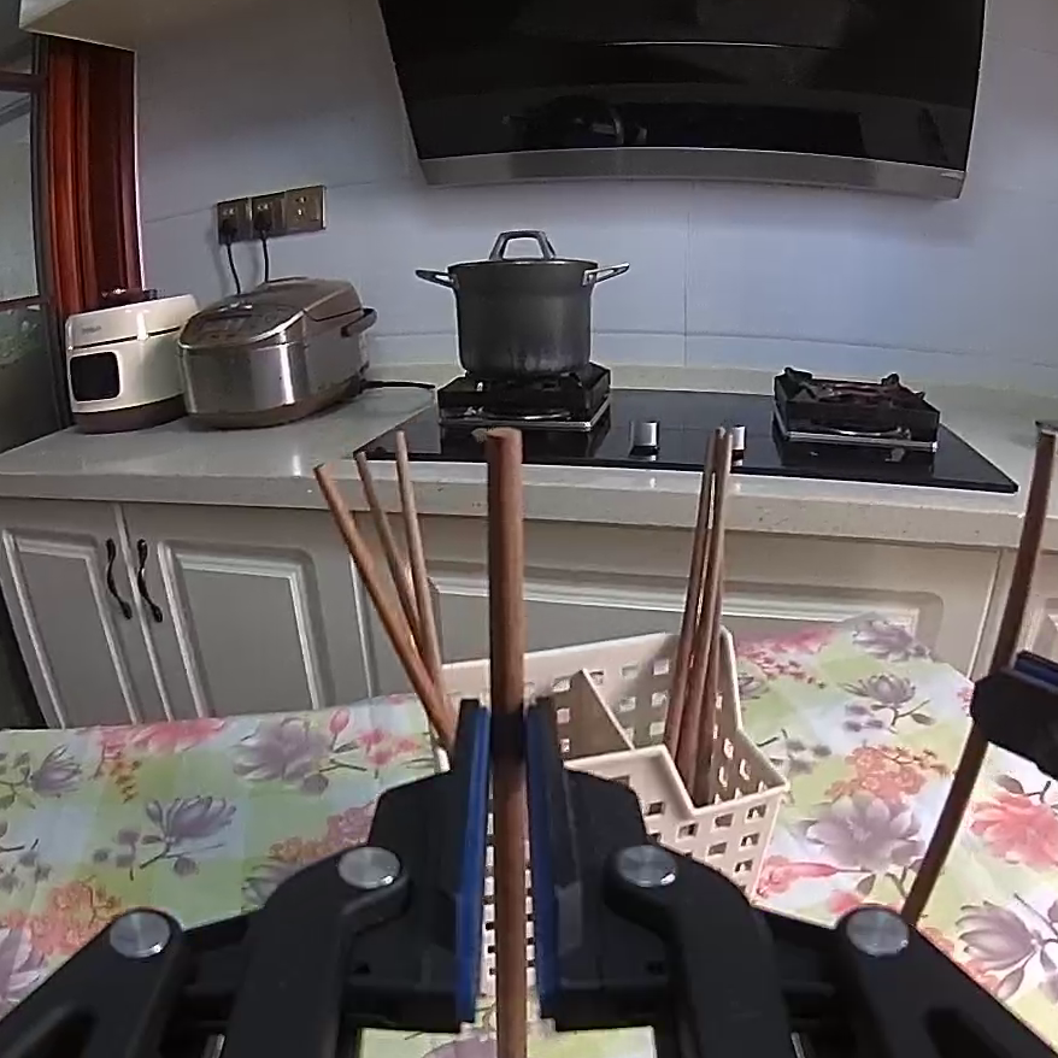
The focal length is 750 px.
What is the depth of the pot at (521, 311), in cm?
103.6
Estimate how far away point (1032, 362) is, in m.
1.086
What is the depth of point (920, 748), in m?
0.470
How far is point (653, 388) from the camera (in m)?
1.223
